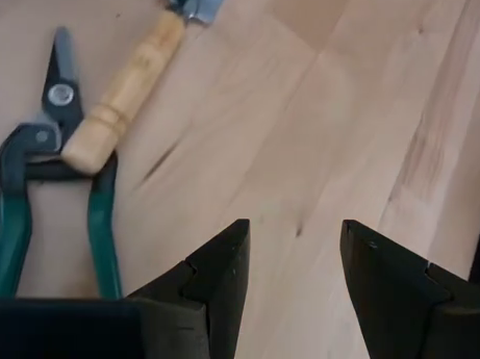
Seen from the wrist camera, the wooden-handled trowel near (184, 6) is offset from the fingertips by 55 mm to the left.
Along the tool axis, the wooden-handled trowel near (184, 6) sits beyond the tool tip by 114 mm.
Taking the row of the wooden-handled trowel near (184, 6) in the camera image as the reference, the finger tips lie below it.
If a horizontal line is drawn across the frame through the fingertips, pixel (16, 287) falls below it.
